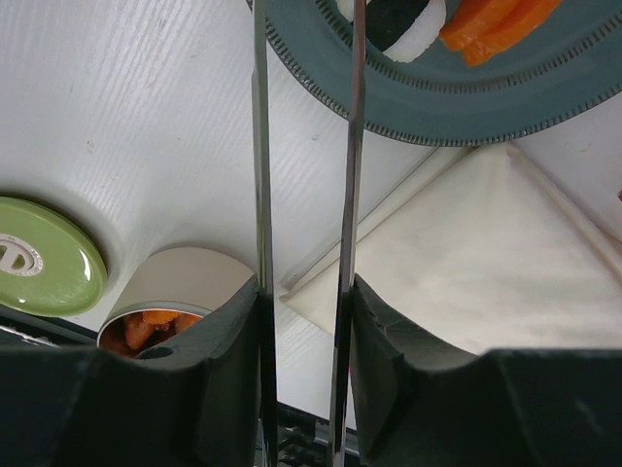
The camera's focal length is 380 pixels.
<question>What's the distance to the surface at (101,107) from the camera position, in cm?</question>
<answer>21.9 cm.</answer>
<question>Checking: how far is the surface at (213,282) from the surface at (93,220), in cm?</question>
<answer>10.2 cm.</answer>
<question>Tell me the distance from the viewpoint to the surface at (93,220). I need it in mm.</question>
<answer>271 mm.</answer>
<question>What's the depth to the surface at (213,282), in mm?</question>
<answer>253 mm.</answer>
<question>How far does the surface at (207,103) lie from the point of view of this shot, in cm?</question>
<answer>21.6 cm.</answer>
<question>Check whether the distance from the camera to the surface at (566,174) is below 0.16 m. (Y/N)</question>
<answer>N.</answer>
